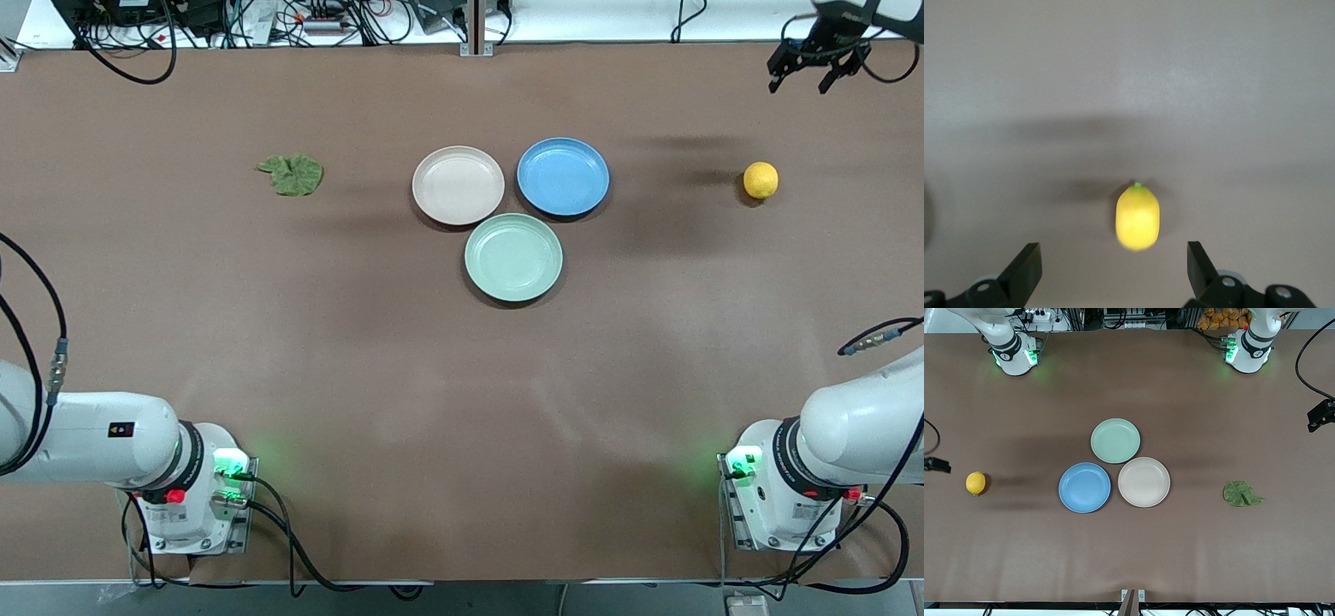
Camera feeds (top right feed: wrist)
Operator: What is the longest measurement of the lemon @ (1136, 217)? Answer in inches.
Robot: Roughly 3.6 in at its longest.
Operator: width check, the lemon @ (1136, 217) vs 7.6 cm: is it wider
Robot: No.
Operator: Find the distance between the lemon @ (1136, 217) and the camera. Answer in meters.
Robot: The camera is 0.311 m from the lemon @ (1136, 217).
